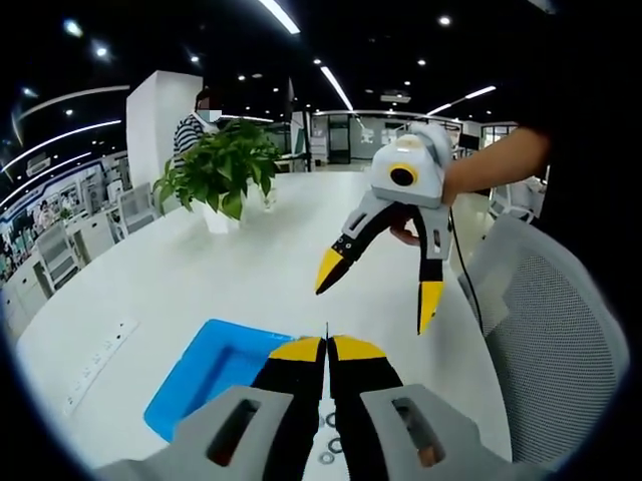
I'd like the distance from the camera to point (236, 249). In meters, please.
0.5m.
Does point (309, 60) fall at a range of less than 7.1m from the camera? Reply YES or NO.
YES.
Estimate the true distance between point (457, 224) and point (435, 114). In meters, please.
4.2m.
